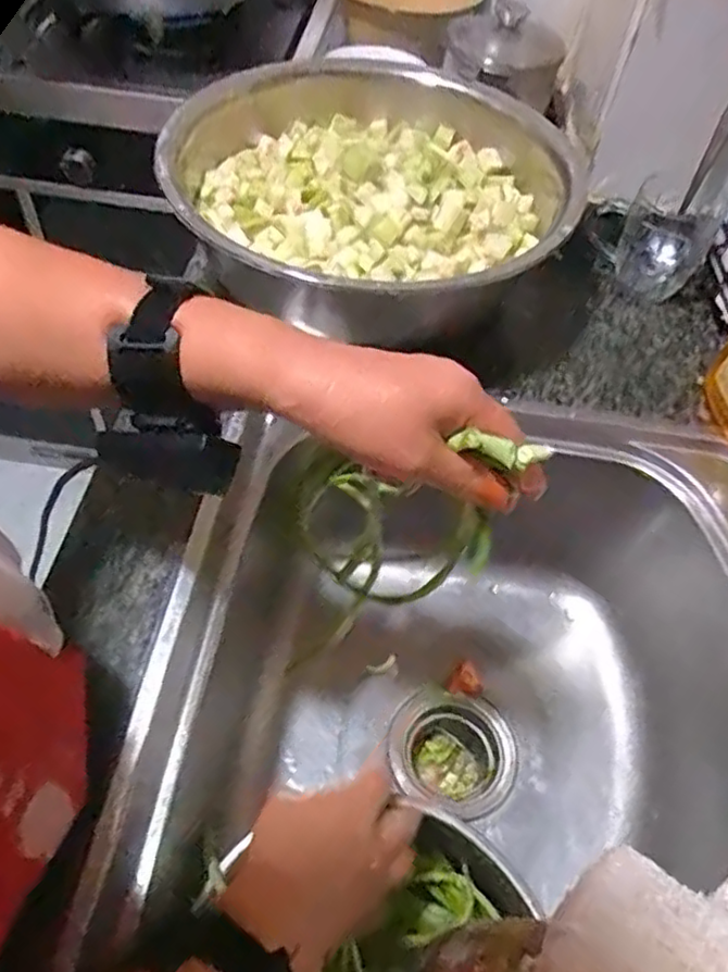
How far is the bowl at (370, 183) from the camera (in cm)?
60.0
